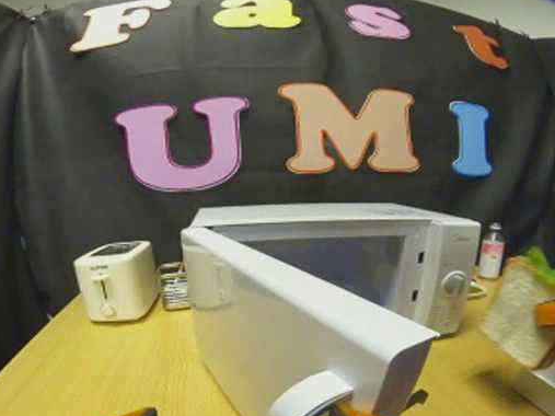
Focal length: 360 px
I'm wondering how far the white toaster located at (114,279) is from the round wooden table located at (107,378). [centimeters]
approx. 23.1 centimeters
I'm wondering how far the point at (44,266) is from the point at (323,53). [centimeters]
approx. 96.1 centimeters
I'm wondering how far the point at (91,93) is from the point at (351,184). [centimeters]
approx. 69.8 centimeters
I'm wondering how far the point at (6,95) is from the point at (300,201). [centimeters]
approx. 83.3 centimeters
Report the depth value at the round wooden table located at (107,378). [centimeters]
approx. 40.2 centimeters
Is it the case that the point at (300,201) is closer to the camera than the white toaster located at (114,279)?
no
